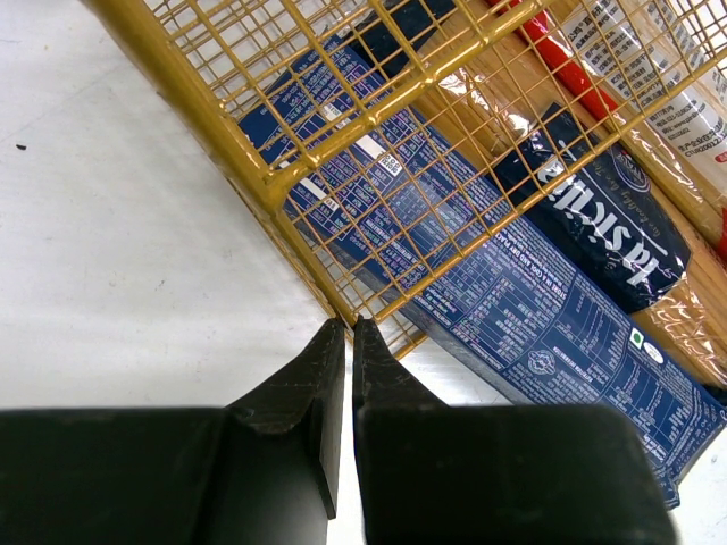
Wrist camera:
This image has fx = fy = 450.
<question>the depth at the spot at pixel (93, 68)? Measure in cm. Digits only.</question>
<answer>21.5</answer>
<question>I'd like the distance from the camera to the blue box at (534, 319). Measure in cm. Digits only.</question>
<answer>19.4</answer>
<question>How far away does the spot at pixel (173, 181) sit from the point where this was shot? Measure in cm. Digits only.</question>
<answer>22.1</answer>
